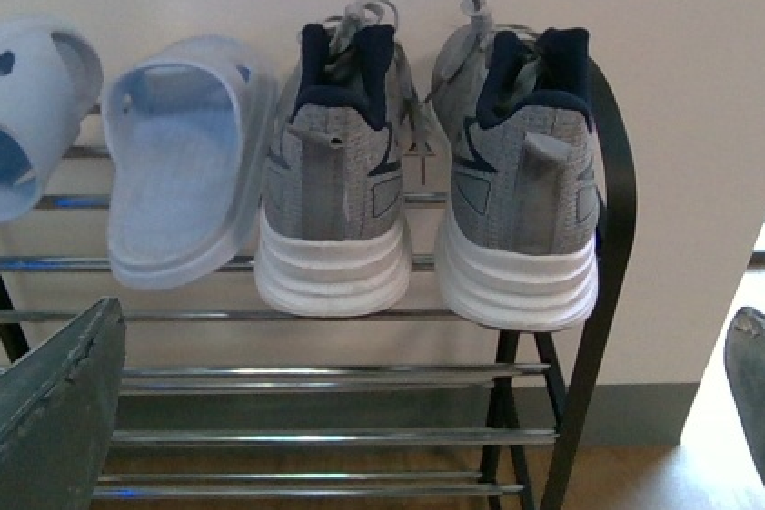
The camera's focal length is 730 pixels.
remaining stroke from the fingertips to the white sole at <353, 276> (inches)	7.8
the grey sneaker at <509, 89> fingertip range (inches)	9.5
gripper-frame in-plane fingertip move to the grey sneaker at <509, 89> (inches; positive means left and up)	[-2.2, -2.6]
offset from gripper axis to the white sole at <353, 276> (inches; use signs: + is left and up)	[+0.6, -6.0]
